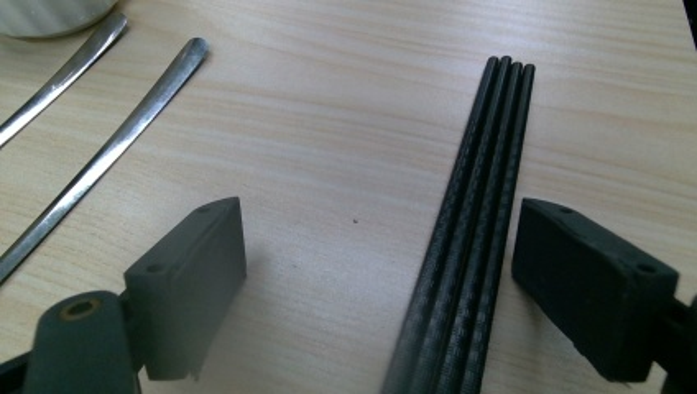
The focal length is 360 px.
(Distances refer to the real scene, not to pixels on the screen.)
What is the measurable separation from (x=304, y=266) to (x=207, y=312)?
37 mm

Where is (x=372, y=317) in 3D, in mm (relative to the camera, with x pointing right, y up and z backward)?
(7, -33, -97)

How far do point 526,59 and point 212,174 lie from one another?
0.131 meters

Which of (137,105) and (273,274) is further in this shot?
(137,105)

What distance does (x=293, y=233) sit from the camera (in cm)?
10.9

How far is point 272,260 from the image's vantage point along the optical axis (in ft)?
0.345

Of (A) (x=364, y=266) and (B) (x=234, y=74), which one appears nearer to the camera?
(A) (x=364, y=266)

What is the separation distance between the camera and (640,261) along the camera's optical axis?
0.060 meters

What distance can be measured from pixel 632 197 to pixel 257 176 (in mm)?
123

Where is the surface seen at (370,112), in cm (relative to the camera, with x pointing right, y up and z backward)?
(0.8, 3.1, -13.2)

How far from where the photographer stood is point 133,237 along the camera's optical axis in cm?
10.9

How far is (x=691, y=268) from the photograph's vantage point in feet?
0.340

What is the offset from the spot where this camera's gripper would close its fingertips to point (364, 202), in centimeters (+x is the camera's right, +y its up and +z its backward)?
(-0.4, 0.4, -0.2)

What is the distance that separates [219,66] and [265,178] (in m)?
0.059

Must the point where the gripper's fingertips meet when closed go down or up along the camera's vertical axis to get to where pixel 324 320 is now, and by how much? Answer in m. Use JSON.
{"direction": "down", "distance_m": 0.027}

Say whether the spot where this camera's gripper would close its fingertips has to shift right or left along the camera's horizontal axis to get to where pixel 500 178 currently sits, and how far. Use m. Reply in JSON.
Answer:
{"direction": "right", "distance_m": 0.041}

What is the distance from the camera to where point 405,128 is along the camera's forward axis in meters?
0.129

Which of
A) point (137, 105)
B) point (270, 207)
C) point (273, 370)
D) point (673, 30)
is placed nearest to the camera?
point (273, 370)

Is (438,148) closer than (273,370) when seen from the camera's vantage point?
No

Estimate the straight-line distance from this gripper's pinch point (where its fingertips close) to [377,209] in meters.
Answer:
0.003

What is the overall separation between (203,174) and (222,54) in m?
0.059

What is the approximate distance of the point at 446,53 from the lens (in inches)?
5.83

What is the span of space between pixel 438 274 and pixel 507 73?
0.088 metres

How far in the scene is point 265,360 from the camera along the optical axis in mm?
92

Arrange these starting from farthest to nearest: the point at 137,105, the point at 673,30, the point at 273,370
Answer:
the point at 673,30
the point at 137,105
the point at 273,370

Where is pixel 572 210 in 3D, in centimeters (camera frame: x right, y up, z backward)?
(4.9, -0.3, -7.8)

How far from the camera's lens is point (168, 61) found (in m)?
0.146
